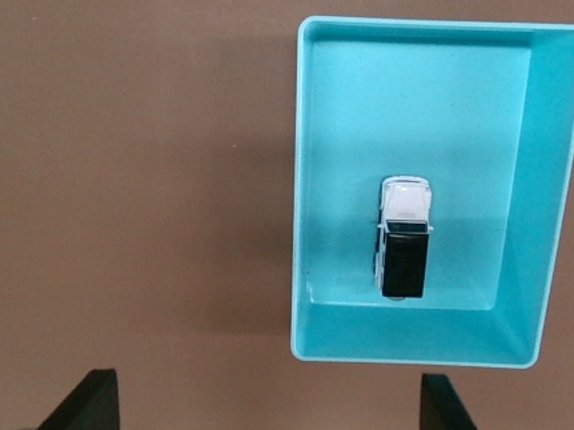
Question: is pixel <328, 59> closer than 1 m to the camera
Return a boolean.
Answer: true

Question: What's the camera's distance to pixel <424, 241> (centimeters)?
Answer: 51.0 cm

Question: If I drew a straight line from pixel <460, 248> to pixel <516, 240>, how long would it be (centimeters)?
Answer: 6.0 cm

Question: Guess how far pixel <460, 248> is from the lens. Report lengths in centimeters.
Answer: 56.8 cm

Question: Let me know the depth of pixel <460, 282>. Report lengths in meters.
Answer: 0.580 m

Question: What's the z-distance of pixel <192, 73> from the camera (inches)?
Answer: 20.8 in

